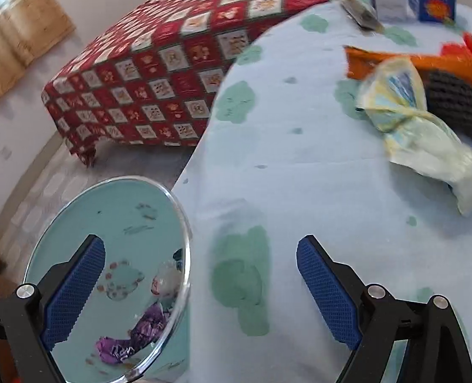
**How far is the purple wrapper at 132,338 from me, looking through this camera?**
27.6 cm

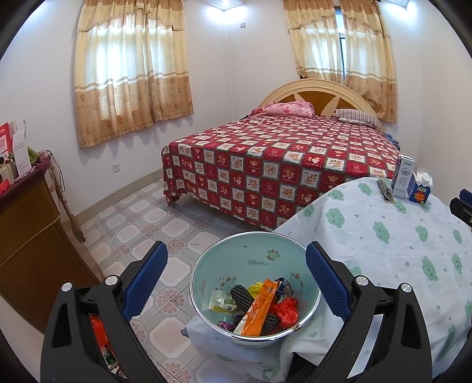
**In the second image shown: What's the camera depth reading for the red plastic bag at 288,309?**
29.6 cm

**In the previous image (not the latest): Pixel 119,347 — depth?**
25.5 cm

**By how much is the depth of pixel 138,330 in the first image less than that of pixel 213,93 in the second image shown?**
224.2 cm

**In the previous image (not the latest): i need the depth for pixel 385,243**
13.0 cm

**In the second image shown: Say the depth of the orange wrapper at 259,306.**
30.8 cm

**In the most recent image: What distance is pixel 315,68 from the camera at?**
197.2 cm

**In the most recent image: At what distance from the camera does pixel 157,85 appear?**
168.3 cm

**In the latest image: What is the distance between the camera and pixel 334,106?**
205.4 cm

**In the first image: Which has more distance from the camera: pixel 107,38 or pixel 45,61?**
pixel 45,61

